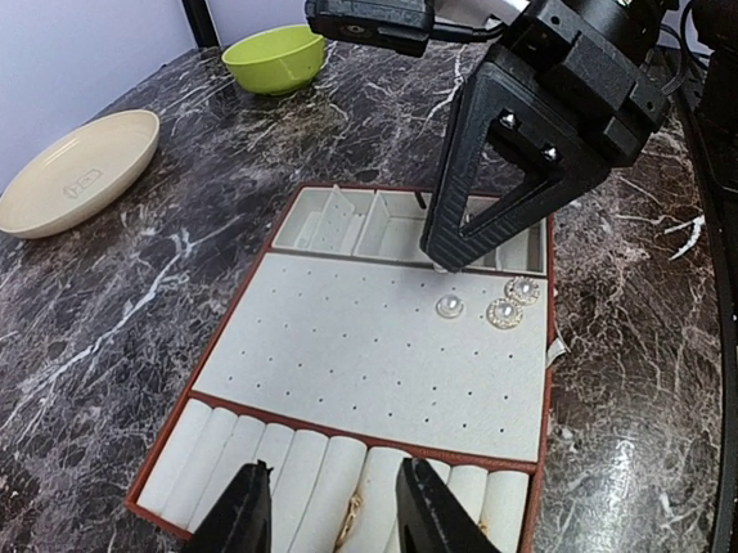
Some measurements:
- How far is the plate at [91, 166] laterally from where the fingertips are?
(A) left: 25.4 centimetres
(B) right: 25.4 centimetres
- (A)
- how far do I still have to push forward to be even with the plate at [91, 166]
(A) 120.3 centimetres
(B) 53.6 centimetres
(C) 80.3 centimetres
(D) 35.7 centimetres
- (D)
